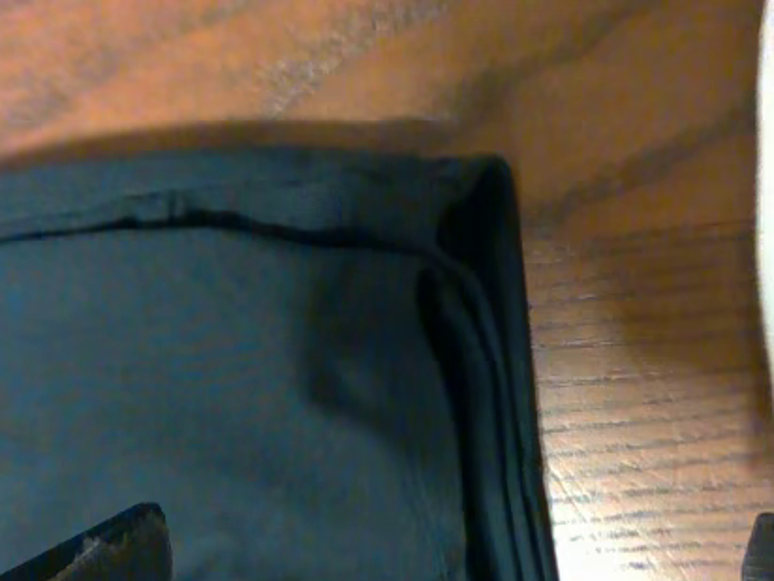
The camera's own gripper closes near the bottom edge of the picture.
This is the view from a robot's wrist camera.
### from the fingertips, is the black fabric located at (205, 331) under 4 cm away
Nope

